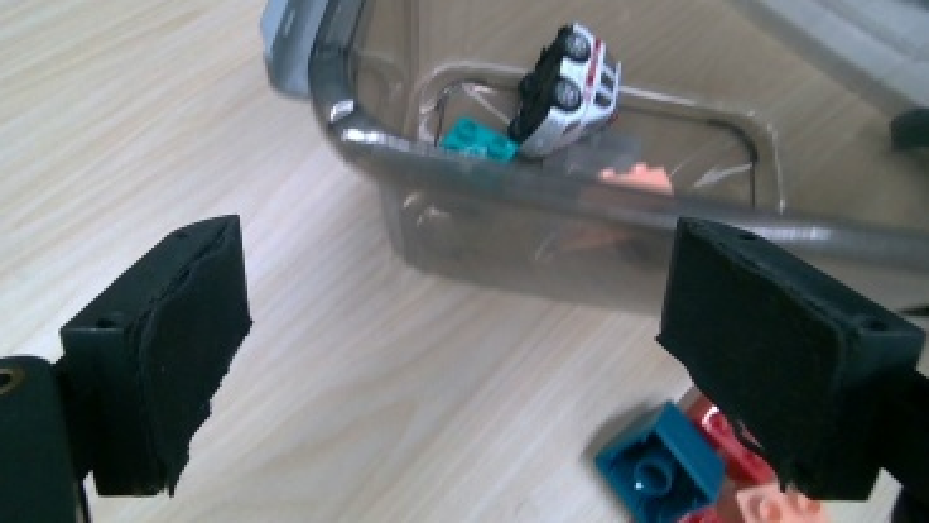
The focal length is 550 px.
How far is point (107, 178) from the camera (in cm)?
27.4
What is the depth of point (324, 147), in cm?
28.5
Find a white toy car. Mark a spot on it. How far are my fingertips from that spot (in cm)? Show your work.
Where the fingertips would meet: at (455, 256), depth ≈ 11.4 cm
White toy car: at (571, 87), depth ≈ 24.7 cm
Forward = object depth - fingertip depth = 24.7 - 11.4 = 13.3 cm
Right of the fingertips ≈ 6.4 cm
Down from the fingertips ≈ -6.8 cm
Distance = √(forward² + right² + down²) = √(13.3² + 6.4² + (-6.8)²) = 16.3 cm
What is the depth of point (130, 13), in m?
0.318
